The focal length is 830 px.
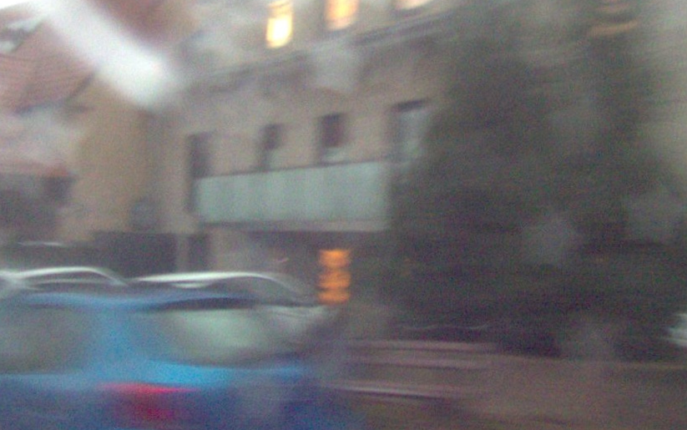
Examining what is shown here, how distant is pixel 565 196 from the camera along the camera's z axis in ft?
24.6

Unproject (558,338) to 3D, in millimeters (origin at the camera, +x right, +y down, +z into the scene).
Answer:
(1996, 1119, 7734)

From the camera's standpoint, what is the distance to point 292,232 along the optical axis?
16851 mm

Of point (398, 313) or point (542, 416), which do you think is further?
point (398, 313)

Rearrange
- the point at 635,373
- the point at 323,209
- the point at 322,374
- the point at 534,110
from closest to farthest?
the point at 322,374 < the point at 635,373 < the point at 534,110 < the point at 323,209

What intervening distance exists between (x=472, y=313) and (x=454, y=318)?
22 cm

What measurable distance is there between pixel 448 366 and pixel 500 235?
1.49m

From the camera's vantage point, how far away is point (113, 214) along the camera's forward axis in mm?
22296

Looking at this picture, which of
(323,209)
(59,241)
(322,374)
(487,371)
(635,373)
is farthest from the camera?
(59,241)

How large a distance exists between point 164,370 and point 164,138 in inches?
767

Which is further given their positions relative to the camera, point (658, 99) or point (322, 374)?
point (658, 99)

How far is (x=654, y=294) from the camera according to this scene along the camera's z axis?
24.2 ft

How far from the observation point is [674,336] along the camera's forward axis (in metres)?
7.40

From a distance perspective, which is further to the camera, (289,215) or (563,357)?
(289,215)

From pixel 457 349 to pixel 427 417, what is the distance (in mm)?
1715

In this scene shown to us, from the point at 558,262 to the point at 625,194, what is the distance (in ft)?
2.66

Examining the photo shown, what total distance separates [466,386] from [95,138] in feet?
52.2

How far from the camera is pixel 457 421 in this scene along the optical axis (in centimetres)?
761

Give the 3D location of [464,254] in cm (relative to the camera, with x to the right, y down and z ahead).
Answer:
(124, 40, 861)

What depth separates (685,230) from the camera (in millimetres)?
7379

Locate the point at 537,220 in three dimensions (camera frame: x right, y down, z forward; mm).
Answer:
(1780, 50, 7750)

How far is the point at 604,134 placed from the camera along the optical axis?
7.64m

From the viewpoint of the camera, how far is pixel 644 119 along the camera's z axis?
7.71 metres
